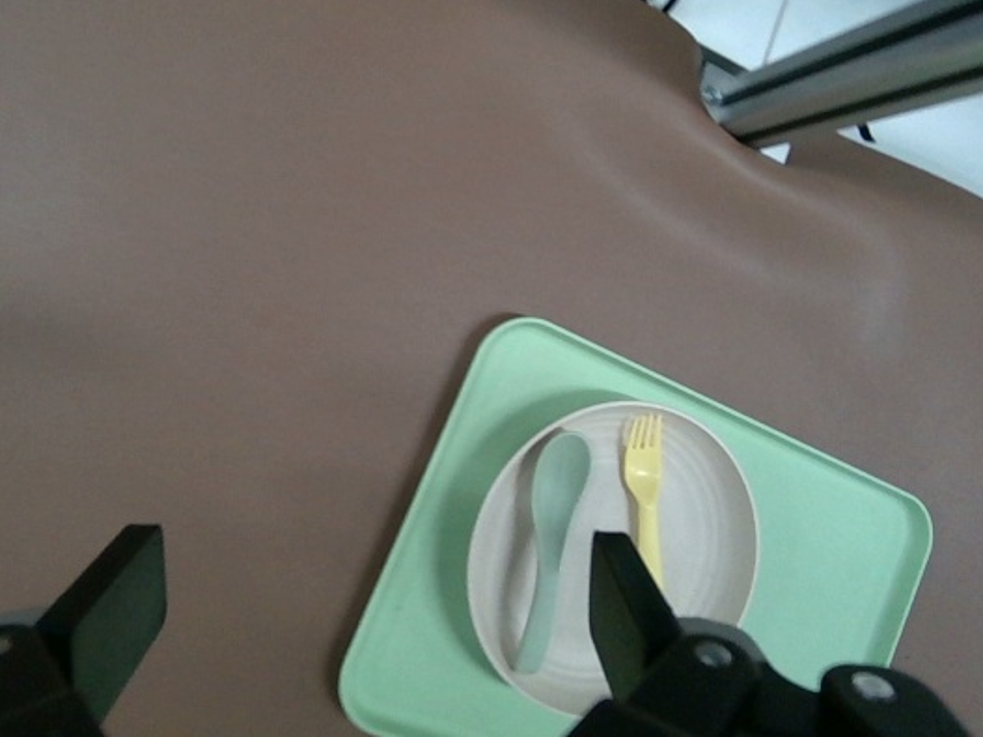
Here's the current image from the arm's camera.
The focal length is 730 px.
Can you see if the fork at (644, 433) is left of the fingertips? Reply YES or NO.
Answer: NO
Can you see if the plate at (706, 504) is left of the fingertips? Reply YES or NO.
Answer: NO
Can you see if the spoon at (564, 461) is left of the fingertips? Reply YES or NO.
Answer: NO
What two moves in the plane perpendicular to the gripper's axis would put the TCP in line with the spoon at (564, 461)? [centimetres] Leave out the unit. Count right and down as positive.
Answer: [9.6, 6.3]
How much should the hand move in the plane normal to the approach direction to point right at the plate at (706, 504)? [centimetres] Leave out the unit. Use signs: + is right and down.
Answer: [19.6, 10.1]
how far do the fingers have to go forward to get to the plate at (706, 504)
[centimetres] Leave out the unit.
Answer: 30.2
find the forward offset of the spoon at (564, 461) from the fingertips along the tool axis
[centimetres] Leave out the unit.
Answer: 27.6
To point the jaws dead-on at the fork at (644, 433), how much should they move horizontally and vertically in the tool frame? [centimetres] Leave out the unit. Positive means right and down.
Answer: [15.0, 5.1]
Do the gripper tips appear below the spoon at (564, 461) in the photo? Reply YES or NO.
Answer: YES
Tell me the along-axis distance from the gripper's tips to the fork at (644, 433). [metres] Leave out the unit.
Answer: 0.293
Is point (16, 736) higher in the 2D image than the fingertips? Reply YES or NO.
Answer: NO
